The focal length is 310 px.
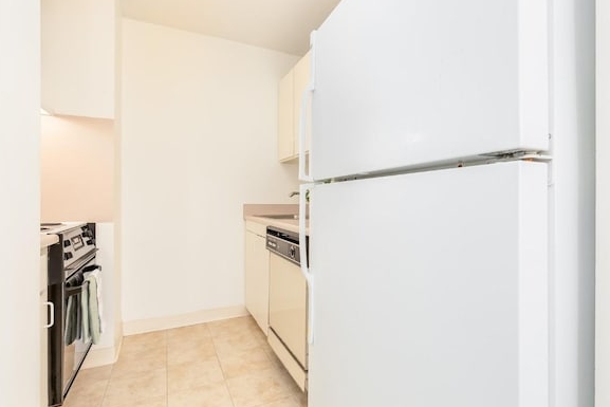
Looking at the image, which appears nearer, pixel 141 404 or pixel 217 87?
pixel 141 404

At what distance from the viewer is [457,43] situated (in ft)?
1.77

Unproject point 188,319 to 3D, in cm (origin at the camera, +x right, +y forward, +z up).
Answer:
(-98, 265, -98)

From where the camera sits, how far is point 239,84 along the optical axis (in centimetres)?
283

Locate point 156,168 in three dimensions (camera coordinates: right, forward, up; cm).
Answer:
(-121, 256, 29)

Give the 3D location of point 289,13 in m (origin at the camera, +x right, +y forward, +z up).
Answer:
(-0.12, 2.35, 1.47)

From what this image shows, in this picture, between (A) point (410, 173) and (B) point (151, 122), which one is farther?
(B) point (151, 122)

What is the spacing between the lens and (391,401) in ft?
2.36

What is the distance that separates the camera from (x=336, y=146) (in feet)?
3.13

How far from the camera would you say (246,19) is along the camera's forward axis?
2449 mm

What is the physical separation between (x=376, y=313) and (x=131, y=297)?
2.35 m

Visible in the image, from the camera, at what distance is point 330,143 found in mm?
999

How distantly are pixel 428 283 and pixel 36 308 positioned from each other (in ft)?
3.63

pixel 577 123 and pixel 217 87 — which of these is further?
pixel 217 87

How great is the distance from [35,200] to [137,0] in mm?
1992

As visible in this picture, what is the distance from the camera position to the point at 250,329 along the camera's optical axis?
255 cm

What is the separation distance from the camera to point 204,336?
2419 mm

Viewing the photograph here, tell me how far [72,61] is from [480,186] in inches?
96.0

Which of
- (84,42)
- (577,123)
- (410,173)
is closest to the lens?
(577,123)

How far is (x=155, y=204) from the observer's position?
2.55m

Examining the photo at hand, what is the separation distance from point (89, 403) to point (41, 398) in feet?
1.70

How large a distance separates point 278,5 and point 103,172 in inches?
67.3

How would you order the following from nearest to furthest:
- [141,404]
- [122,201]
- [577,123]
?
[577,123]
[141,404]
[122,201]
